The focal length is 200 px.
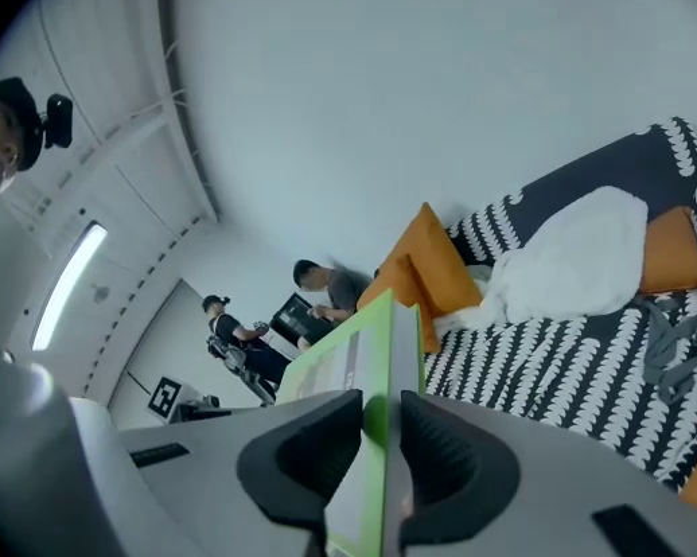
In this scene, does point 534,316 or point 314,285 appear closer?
point 534,316

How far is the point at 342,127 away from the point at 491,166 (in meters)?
0.591

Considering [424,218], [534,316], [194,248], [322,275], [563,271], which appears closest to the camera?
[563,271]

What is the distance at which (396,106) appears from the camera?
54.9 cm

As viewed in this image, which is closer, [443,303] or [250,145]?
[443,303]

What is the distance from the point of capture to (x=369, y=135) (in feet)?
2.295

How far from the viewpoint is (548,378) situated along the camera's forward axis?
0.957ft

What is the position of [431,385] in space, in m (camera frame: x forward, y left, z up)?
(0.628, -0.287, -0.384)

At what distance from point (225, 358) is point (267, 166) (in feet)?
5.648

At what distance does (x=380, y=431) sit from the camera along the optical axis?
0.092 metres

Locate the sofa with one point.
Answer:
(580,349)

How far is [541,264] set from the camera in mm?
419

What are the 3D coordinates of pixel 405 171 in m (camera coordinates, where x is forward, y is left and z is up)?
(0.723, -0.210, 0.419)

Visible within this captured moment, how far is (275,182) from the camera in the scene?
1.394 m

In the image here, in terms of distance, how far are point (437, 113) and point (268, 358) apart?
2.201 m

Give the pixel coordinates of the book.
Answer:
(362, 388)

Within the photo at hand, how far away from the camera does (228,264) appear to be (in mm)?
3000

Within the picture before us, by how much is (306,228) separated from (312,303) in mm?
1192

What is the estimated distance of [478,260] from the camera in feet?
2.182
